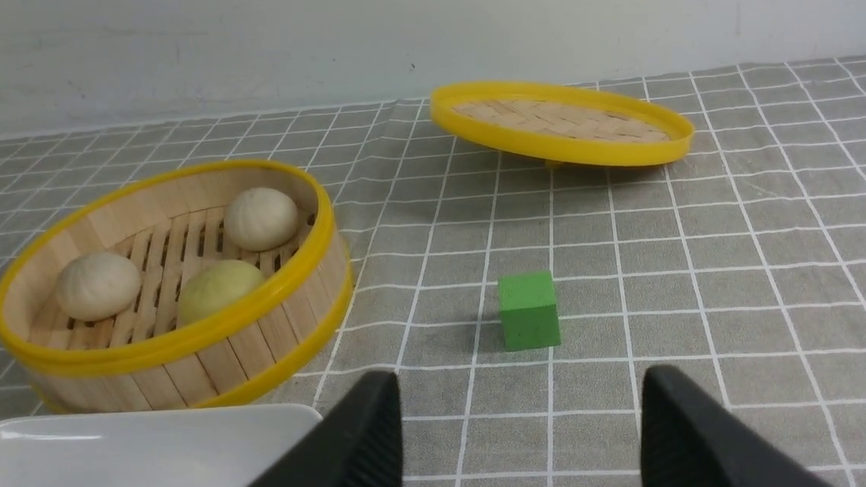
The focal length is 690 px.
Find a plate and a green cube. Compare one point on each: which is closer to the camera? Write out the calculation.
Plate: at (542, 121), depth ≈ 63.3 cm
Green cube: at (528, 299), depth ≈ 42.0 cm
Comparison: 42.0 < 63.3
Closer: green cube
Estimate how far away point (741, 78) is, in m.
0.69
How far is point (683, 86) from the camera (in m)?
0.70
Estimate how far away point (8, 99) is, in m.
0.84
